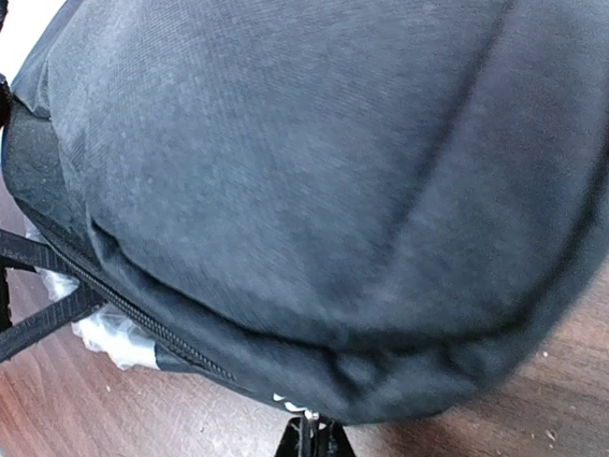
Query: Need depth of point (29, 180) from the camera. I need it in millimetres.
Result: 128 mm
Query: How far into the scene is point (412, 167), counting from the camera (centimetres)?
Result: 10.3 cm
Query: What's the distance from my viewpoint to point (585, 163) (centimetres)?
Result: 10.7 cm
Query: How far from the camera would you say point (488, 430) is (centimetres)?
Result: 10.2 cm
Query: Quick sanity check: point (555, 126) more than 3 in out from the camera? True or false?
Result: true
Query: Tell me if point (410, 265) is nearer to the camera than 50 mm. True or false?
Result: false
